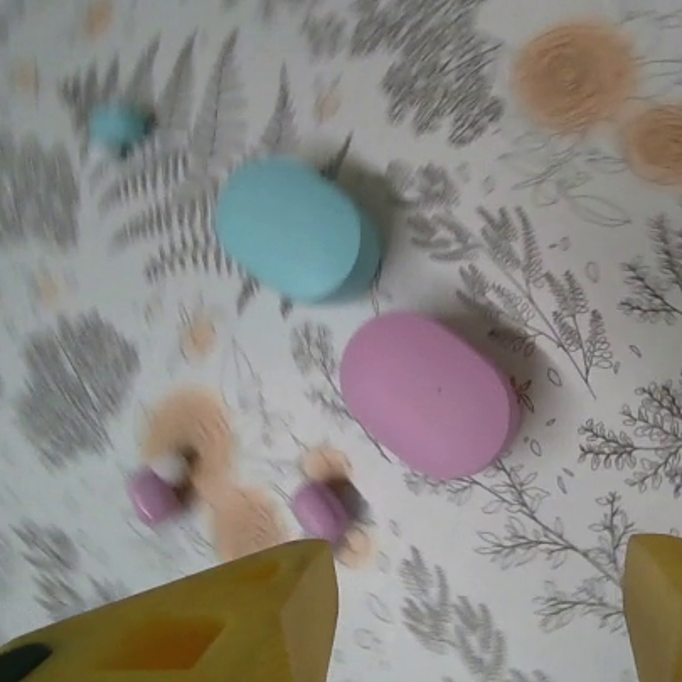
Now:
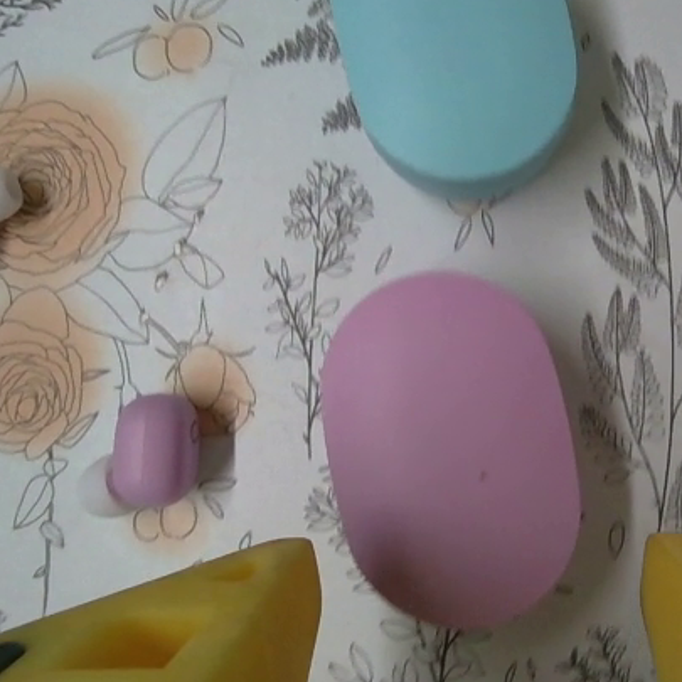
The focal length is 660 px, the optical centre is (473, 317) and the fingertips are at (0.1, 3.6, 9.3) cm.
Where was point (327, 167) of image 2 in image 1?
[297, 329]
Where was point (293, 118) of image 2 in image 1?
[268, 323]
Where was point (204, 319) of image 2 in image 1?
[297, 441]
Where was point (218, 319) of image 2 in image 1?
[303, 435]
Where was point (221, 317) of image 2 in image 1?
[304, 433]
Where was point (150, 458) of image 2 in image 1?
[316, 514]
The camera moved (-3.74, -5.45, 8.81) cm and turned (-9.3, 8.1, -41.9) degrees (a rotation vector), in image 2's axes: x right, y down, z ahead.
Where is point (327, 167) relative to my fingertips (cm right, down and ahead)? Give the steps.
Same point in image 1: (297, 329)
Lens distortion: small
With the camera's turn undone = (297, 329) rotated by (9.3, -8.1, 41.9) degrees = (274, 64)
Parallax in y = 64 - 167 = -103 px
Pixels from centre = 64 - 317 = -253 px
Depth = (focal length * move down - pixels from centre * move ahead) / parallax = (660 * (-5.45) - (-253) * 8.81) / (-103) = (-3597 - (-2228.93)) / (-103) = -1368.07 / (-103) = 13.3 cm
Right of the camera = (x - centre x) * depth / focal length = (327 - 473) * 13.3 / 660 = -2.9 cm
Down from the camera = (y - centre y) * depth / focal length = (167 - 317) * 13.3 / 660 = -3.0 cm
Offset = (right, down, depth) - fingertips = (-2.9, -3.0, 13.3) - (0.1, 3.6, 9.3) = (-3.0, -6.6, 4.0) cm
Between the fingers? no
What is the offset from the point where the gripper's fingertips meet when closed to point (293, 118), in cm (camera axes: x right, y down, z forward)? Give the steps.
Same point in image 1: (268, 323)
Lens distortion: small
With the camera's turn undone = (268, 323) rotated by (9.3, -8.1, 41.9) degrees = (254, 36)
Parallax in y = 36 - 118 = -82 px
Pixels from centre = 36 - 317 = -281 px
Depth = (focal length * move down - pixels from centre * move ahead) / parallax = (660 * (-5.45) - (-281) * 8.81) / (-82) = (-3597 - (-2475.61)) / (-82) = -1121.39 / (-82) = 13.7 cm
Right of the camera = (x - centre x) * depth / focal length = (293 - 473) * 13.7 / 660 = -3.7 cm
Down from the camera = (y - centre y) * depth / focal length = (118 - 317) * 13.7 / 660 = -4.1 cm
Offset = (right, down, depth) - fingertips = (-3.7, -4.1, 13.7) - (0.1, 3.6, 9.3) = (-3.8, -7.7, 4.4) cm
Between the fingers? no
